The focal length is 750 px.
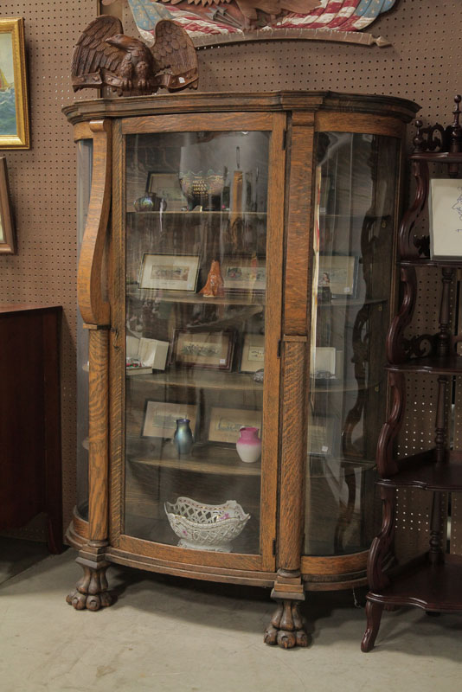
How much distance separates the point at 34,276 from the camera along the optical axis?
3.71 m

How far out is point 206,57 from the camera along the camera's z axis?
333 centimetres

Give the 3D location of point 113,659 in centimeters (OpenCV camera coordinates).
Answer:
(-42, 112, 269)

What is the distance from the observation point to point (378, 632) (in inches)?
115

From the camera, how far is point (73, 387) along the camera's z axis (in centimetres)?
369

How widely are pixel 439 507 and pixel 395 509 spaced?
0.72 feet

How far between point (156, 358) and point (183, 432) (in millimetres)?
320

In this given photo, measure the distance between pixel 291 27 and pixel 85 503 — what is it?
7.27 feet

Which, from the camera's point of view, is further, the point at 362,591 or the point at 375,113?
the point at 362,591

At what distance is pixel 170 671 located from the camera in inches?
103

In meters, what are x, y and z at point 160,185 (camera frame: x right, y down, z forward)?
(-0.27, -0.62, 2.91)

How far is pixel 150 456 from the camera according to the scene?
10.0 feet

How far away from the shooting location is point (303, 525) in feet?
9.39

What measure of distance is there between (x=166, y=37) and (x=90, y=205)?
761 mm

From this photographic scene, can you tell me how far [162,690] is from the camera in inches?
98.2

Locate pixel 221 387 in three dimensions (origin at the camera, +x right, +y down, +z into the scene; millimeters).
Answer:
(-39, 162, 2965)

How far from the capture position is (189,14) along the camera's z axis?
3.30 m

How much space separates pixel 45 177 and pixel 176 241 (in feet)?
3.47

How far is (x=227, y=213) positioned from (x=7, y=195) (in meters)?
1.34
